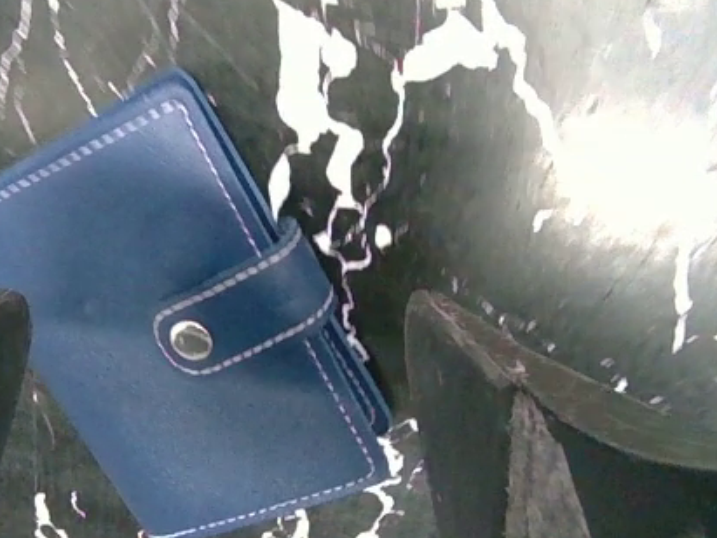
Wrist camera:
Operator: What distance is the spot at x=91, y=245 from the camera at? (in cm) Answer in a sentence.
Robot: The spot at x=91, y=245 lies at roughly 17 cm from the camera.
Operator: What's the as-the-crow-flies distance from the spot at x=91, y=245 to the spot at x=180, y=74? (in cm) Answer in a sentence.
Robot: From the spot at x=91, y=245 to the spot at x=180, y=74 it is 4 cm.
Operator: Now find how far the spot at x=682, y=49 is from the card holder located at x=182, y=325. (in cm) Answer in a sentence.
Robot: The estimated distance from the spot at x=682, y=49 to the card holder located at x=182, y=325 is 12 cm.
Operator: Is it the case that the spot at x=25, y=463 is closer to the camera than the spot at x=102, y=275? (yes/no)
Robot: no
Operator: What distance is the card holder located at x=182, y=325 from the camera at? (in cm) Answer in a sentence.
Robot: The card holder located at x=182, y=325 lies at roughly 17 cm from the camera.
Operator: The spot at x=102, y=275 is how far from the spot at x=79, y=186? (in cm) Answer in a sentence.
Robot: The 3D distance between the spot at x=79, y=186 and the spot at x=102, y=275 comes to 2 cm.
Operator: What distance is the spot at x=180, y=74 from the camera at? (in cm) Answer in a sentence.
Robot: The distance between the lens and the spot at x=180, y=74 is 16 cm.
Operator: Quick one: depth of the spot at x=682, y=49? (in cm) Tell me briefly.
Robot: The spot at x=682, y=49 sits 16 cm from the camera.
